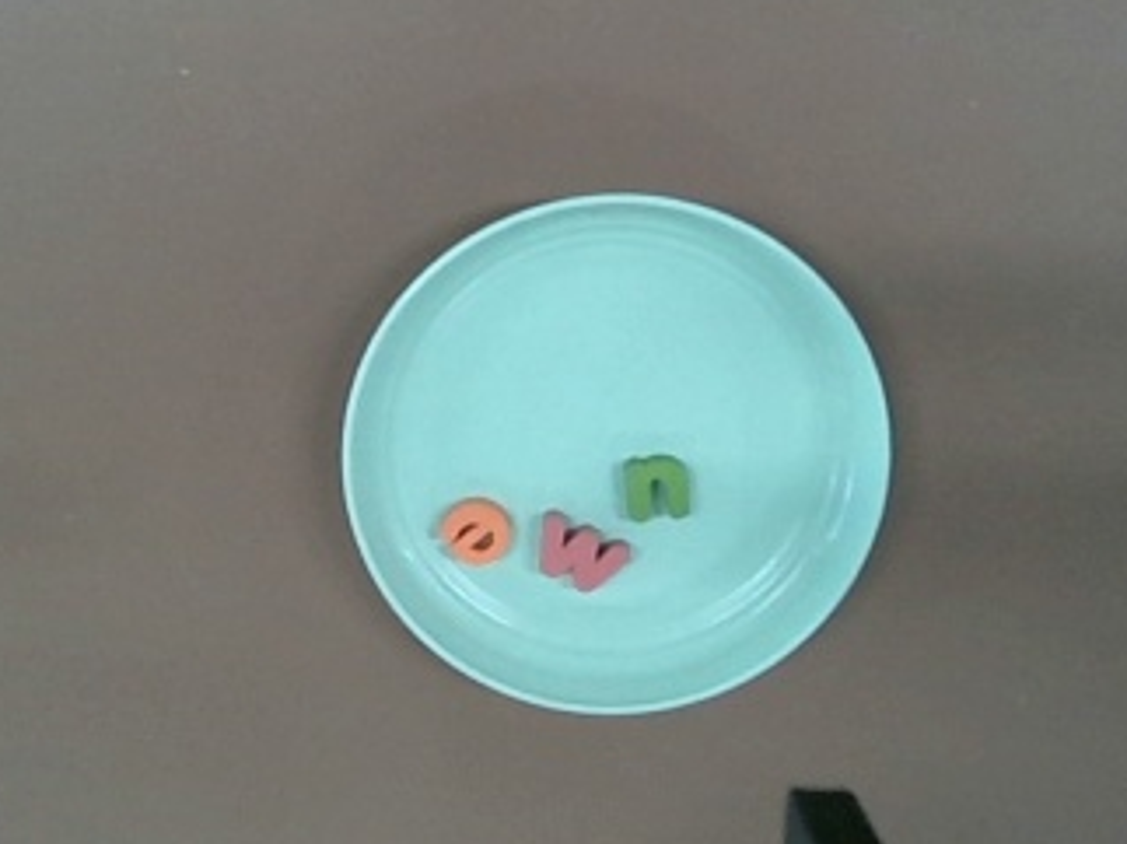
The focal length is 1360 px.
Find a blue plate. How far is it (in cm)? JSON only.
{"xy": [593, 334], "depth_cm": 49.8}
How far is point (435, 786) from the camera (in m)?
0.55
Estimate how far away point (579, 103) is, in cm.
48.5
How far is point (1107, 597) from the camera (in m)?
0.52
